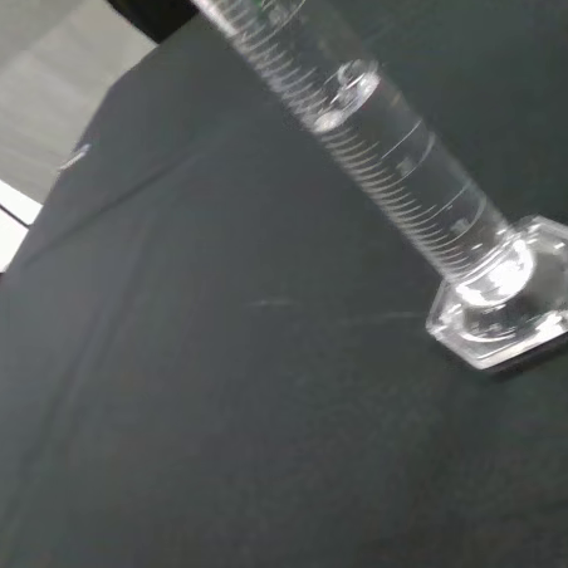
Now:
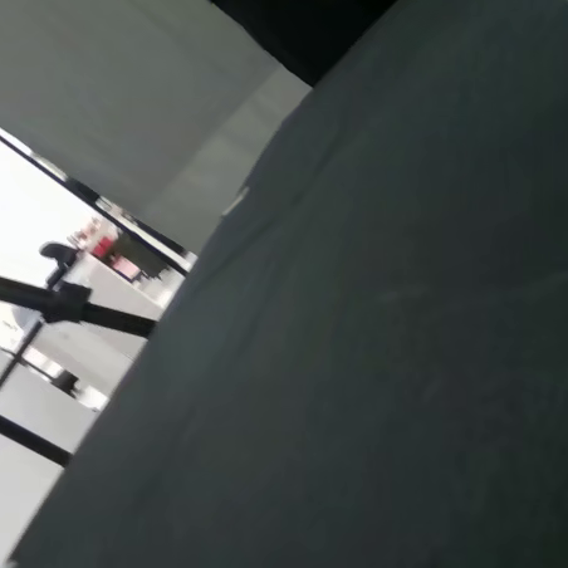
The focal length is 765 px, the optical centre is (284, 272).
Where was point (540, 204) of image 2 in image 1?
[369, 251]
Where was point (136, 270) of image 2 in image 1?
out of view
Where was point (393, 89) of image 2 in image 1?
[240, 91]
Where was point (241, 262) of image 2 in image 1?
[96, 230]
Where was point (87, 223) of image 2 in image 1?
out of view
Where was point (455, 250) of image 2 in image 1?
[306, 273]
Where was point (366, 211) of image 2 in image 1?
[226, 214]
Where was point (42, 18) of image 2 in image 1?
out of view
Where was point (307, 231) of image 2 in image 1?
[167, 217]
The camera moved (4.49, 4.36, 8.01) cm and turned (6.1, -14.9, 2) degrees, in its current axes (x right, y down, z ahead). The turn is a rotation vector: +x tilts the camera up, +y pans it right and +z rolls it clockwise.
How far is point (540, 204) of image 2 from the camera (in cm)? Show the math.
In image 1: (369, 251)
Lens distortion: small
Without the rotation = (369, 251) rotated by (-6.1, 14.9, -2) degrees = (583, 328)
Disparity in y = 328 - 204 = 124 px
Pixels from centre = 328 - 272 = 56 px
Depth = (focal length * move down - pixels from centre * move ahead) / disparity = (765 * 4.36 - 56 * 8.01) / 124 = (3335.4 - 448.56) / 124 = 2886.84 / 124 = 23.3 cm
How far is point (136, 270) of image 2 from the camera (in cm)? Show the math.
In image 1: out of view, so can't triangulate
Depth by eye ~ 687.7 cm
